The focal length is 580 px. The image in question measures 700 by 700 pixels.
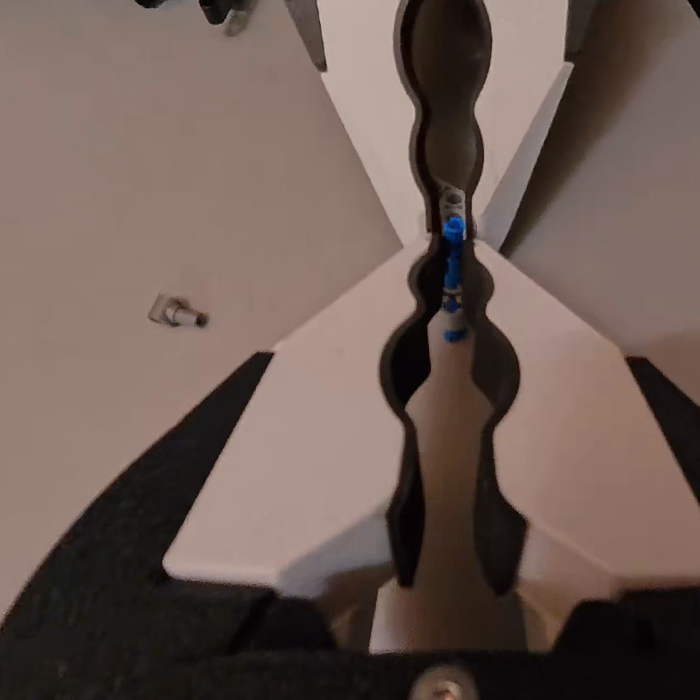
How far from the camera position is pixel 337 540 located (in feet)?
0.231

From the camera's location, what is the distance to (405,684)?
0.176 feet

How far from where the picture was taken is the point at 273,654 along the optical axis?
5.9 cm

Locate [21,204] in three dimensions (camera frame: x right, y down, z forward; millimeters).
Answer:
(-114, -54, 228)

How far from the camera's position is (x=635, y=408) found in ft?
0.265

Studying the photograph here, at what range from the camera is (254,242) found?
7.76 inches

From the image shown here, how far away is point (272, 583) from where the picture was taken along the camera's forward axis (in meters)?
0.068

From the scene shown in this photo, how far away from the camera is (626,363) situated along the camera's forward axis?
0.291 ft

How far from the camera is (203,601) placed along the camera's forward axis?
6.8 cm

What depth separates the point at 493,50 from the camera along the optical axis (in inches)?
5.22
